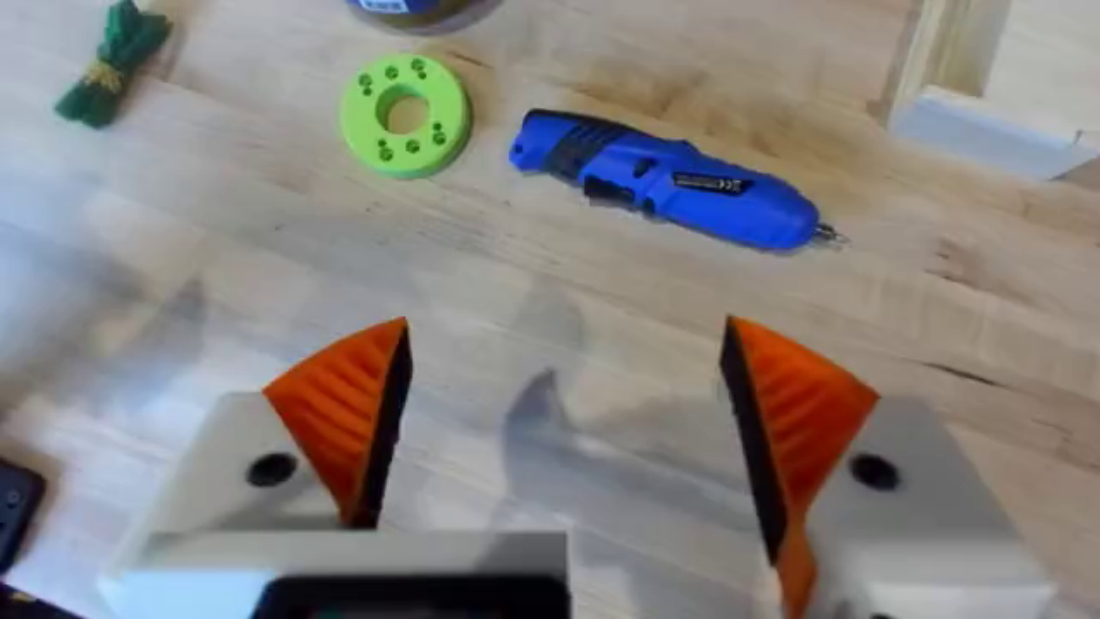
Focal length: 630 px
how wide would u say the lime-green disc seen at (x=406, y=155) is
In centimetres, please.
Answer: 9 cm
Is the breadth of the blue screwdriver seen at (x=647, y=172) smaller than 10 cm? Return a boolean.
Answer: True
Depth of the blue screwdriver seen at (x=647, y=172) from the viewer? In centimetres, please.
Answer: 40 cm
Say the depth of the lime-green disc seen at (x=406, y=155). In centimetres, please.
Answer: 43 cm
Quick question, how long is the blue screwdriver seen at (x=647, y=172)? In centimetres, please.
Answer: 22 cm
